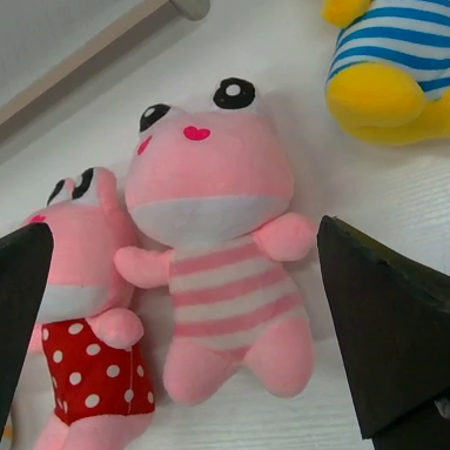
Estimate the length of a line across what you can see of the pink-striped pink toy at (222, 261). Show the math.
Actual size: about 20.0 cm
Endpoints: (159, 104), (274, 392)
Size in pixels = sqrt((274 - 159)^2 + (392 - 104)^2) = 310 px
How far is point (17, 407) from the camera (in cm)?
39.5
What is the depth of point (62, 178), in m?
0.423
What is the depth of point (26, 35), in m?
0.384
